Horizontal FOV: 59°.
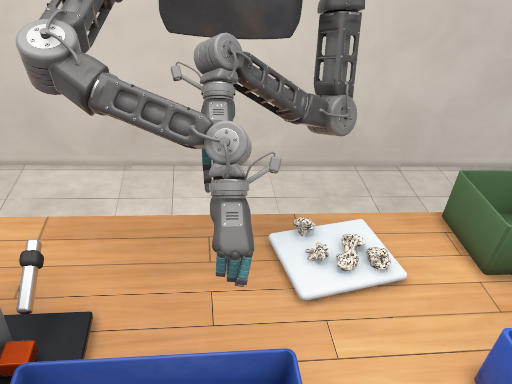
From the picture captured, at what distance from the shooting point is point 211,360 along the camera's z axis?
813mm

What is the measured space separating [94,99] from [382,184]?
7.969 ft

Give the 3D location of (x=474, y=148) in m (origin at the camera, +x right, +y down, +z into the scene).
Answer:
(1.495, -0.298, 3.105)

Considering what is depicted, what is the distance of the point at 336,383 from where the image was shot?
913 millimetres

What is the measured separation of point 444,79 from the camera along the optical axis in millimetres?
2775

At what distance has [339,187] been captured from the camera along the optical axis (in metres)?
2.845

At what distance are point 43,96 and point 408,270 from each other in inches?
86.96

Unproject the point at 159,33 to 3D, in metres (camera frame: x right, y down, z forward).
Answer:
(-0.514, -0.844, 2.417)

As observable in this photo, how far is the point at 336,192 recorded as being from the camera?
9.174 ft

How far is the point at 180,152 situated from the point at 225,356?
215.1cm

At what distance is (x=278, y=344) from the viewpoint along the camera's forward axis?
0.978m

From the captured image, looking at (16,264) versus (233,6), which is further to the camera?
(16,264)

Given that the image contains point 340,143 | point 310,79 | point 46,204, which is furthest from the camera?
point 340,143

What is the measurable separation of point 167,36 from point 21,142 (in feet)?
3.575

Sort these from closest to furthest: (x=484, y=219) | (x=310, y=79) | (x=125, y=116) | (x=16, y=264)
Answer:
(x=125, y=116)
(x=16, y=264)
(x=484, y=219)
(x=310, y=79)

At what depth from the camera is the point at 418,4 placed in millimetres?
2492

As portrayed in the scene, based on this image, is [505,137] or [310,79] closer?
[310,79]

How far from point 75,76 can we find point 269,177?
217.4 cm

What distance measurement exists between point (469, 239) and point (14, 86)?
7.821 ft

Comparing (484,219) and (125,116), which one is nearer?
(125,116)

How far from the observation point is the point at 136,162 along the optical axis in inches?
112.36

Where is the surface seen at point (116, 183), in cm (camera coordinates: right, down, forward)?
(-82.7, -5.0, 269.0)

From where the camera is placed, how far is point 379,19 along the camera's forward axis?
8.250 ft
